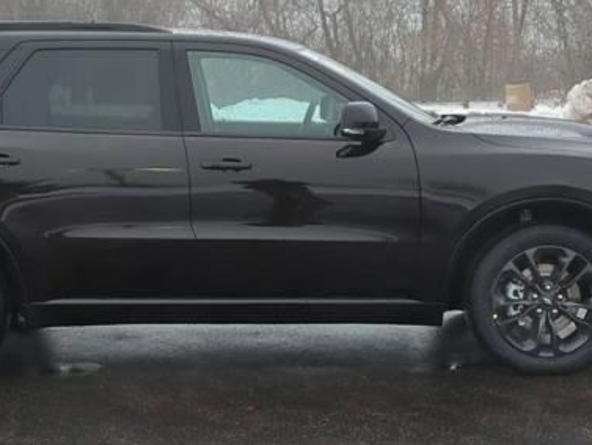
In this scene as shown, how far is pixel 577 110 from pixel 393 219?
60.2ft

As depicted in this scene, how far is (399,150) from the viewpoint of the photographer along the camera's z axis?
5.70 m

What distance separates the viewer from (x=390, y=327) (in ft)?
22.8

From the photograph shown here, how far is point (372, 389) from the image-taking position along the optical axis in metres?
5.60

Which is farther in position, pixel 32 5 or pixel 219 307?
pixel 32 5

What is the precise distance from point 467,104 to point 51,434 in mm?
25939

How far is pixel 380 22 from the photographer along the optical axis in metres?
32.9

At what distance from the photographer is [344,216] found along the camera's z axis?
5.64 meters

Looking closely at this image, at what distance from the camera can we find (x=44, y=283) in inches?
221

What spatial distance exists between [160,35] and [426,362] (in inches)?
88.6

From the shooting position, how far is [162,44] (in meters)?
5.77

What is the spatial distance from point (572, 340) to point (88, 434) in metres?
2.54

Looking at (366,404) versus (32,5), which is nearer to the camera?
(366,404)

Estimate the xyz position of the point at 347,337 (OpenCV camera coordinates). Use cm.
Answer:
(31, 68, 671)

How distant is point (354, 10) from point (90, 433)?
28874 mm

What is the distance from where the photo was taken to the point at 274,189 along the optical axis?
220 inches

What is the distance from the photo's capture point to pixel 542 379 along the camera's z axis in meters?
5.80

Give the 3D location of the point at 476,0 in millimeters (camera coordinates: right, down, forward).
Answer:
(5025, -6177, 31541)

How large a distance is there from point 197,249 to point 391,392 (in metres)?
1.19

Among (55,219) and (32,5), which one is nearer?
(55,219)

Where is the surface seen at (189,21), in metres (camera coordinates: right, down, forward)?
(-3.09, -5.83, 32.32)
